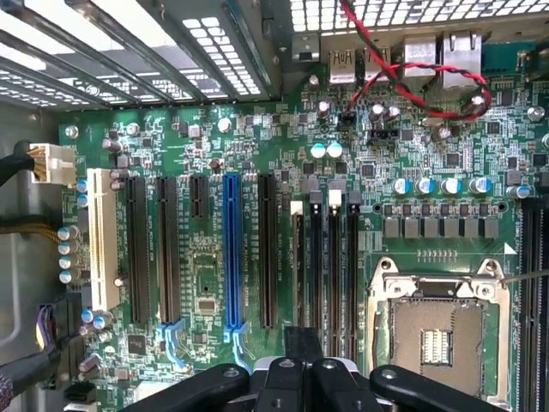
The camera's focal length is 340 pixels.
What's the range from the camera to the spot at <194, 18>? around 0.105m
What's the range from the camera to the spot at <125, 245>? around 0.215m
What's the range from the camera to the spot at <131, 58>? around 0.139m
What's the range from the camera to the spot at <152, 360>? around 0.217m
What's the range from the camera to the spot at <462, 81>? around 0.157m
What's the range from the camera to the spot at <371, 141>? around 0.187m
I want to know how far the spot at <401, 45> is from the camera. around 0.166m
